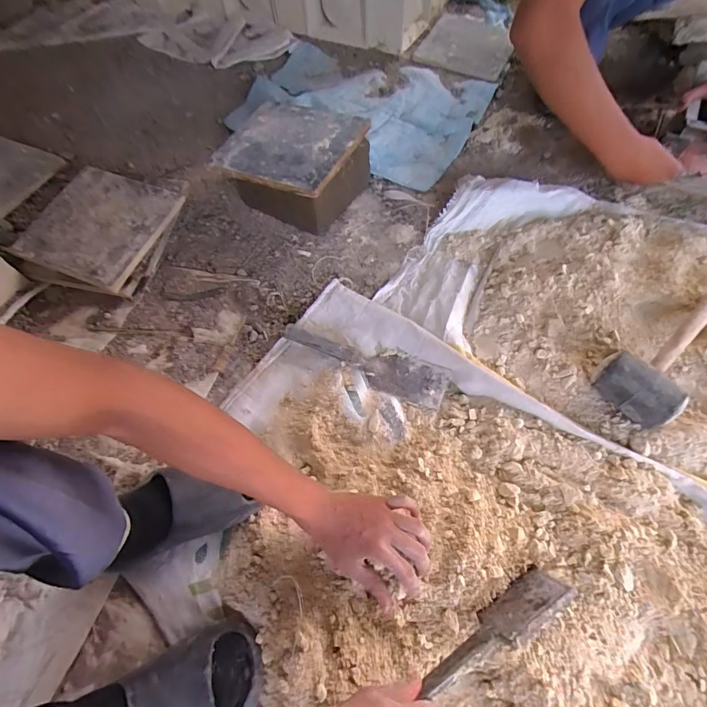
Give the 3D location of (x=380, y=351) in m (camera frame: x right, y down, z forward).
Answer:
(0.045, -0.004, 0.622)

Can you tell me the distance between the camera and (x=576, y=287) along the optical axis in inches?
24.30

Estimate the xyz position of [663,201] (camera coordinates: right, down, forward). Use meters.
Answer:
(0.616, -0.302, 0.754)

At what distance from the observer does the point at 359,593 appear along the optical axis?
429 millimetres

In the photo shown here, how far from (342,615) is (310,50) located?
1.324 meters

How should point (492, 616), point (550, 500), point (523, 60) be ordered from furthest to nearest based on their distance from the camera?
point (523, 60), point (550, 500), point (492, 616)

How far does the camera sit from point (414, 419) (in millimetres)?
562

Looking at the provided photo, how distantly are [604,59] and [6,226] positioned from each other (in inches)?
57.84

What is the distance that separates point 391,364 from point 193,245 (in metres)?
0.468

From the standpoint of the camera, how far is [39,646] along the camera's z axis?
1.484 feet

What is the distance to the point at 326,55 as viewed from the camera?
1076mm

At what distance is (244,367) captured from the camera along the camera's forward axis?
62.9 centimetres

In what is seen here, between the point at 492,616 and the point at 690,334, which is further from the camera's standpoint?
the point at 690,334

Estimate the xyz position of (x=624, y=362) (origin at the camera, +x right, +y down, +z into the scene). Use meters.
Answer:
(0.360, 0.012, 0.505)

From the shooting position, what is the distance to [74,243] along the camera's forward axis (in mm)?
712

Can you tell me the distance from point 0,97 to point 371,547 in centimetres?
144.2

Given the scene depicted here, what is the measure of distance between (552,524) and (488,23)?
138.6 centimetres

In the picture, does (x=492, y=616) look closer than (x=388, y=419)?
Yes

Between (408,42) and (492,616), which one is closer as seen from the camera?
(492,616)

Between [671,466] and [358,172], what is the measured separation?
0.707 meters

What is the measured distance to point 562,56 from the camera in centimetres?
63.8

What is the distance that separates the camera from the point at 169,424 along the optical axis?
30.1 centimetres

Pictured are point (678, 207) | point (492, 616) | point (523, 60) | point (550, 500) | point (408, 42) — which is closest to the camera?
point (492, 616)
